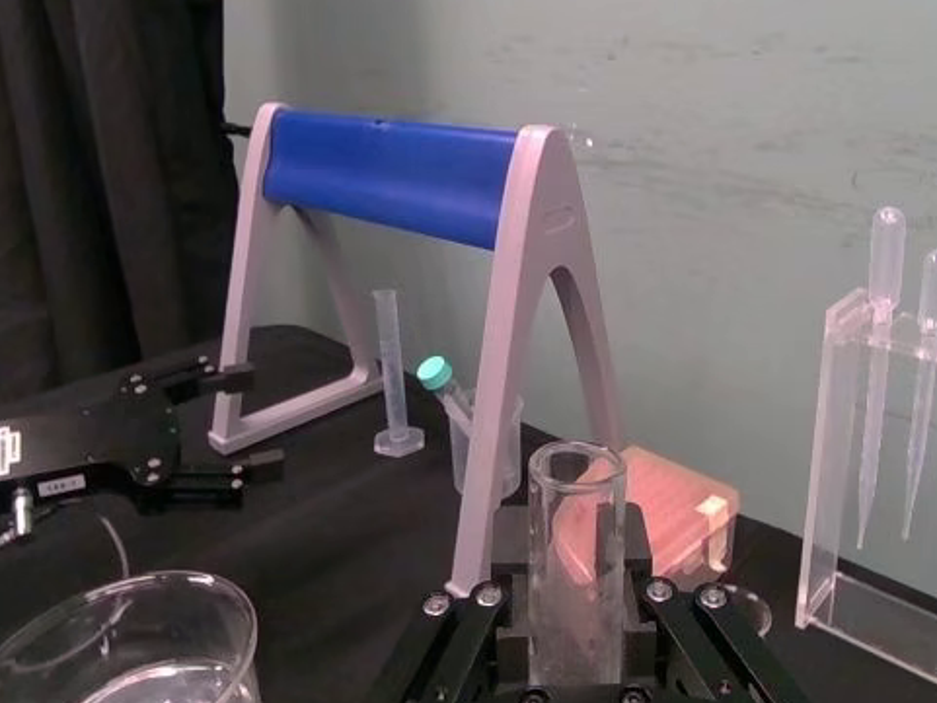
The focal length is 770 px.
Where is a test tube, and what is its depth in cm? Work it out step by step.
Location: (400, 441)
Edges: (397, 316), (399, 456)
Size in the image = √((399 - 397)² + (456 - 316)²) = 140 px
Real size ≈ 11.5 cm
Distance = focal length × real size / size in the image = 770 × 11.5 / 140 = 63.2 cm
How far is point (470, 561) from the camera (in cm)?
44.2
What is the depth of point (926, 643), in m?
0.406
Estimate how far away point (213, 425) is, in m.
0.625
